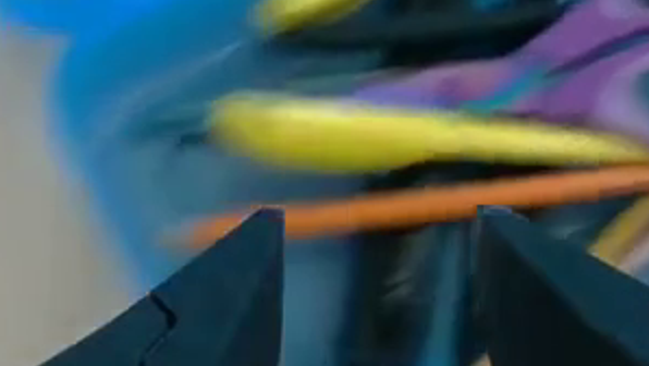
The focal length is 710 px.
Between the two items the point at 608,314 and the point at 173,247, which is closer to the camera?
the point at 608,314

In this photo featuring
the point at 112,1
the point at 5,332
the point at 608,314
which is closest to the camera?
the point at 608,314

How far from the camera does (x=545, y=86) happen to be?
7.75 inches

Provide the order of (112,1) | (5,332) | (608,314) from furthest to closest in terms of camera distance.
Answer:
(112,1) → (5,332) → (608,314)

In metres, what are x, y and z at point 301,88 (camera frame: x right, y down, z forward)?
(-0.007, -0.028, 0.206)

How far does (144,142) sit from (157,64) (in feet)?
0.081

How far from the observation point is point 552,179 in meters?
0.184

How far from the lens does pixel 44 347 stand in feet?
0.566

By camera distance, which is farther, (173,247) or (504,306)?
(173,247)

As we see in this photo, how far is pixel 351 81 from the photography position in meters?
0.209

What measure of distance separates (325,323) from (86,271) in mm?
63

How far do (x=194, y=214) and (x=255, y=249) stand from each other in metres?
0.105

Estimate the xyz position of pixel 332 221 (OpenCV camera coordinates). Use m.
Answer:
(0.002, 0.009, 0.172)

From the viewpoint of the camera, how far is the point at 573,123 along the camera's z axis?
19.2 centimetres

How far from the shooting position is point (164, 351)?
6.4 centimetres

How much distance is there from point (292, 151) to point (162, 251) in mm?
47

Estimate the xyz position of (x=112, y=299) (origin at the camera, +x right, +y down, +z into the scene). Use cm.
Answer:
(-5.4, 2.9, 17.9)

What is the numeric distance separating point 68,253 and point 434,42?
116 millimetres

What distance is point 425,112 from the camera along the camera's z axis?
7.30 inches

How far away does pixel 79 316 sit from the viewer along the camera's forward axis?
0.176 metres

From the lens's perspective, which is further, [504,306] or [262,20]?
[262,20]

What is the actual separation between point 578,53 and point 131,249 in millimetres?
136

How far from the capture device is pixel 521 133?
0.594 feet
